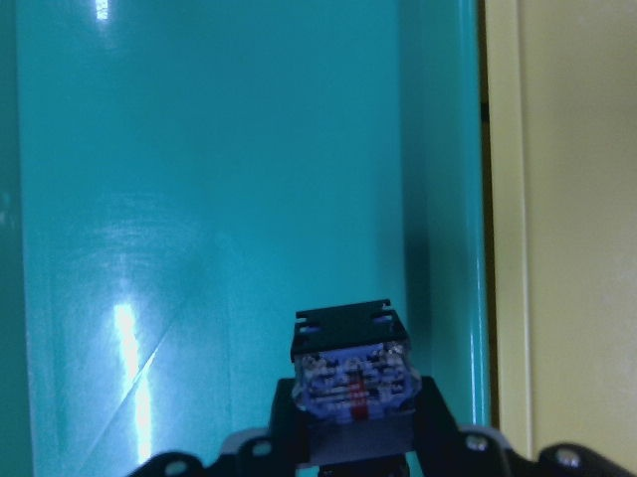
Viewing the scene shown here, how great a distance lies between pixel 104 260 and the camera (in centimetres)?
23.2

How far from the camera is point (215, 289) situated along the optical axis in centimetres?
23.3

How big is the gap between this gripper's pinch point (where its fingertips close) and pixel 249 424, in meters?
0.096

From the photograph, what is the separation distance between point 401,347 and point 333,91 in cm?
14.2

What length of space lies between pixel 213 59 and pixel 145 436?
0.634 feet

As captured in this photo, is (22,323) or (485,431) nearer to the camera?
(485,431)

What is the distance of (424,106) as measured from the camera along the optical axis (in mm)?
229

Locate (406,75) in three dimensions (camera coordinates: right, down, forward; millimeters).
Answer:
(43, -81, 229)

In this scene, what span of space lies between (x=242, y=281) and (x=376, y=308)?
0.098 metres

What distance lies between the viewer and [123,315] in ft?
0.763

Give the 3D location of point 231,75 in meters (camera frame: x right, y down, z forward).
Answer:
(-0.044, -0.081, 0.230)

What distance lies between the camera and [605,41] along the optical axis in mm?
231

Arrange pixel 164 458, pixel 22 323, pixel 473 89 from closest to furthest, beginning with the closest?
pixel 164 458 → pixel 473 89 → pixel 22 323

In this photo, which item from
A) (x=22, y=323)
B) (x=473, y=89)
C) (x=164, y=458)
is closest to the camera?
(x=164, y=458)

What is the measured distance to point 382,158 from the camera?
0.231 m

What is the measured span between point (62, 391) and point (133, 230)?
90mm

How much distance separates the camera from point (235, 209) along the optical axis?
0.232 metres

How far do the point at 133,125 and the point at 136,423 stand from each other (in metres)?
0.151

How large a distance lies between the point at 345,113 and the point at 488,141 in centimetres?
6.9

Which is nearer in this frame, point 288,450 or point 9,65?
point 288,450

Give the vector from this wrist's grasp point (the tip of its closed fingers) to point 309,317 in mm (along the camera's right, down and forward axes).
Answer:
(-16, -31, -7)

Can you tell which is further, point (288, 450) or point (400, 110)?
point (400, 110)

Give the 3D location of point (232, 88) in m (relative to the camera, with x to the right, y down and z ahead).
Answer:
(-0.044, -0.074, 0.230)

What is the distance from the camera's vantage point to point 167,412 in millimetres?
234

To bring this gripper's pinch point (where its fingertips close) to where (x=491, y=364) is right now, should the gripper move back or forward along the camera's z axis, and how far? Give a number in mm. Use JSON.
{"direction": "forward", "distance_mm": 53}

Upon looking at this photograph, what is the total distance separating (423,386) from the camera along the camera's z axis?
0.450 feet

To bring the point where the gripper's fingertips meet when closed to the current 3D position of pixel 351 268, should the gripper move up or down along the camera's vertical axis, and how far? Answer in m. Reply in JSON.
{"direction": "up", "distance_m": 0.042}
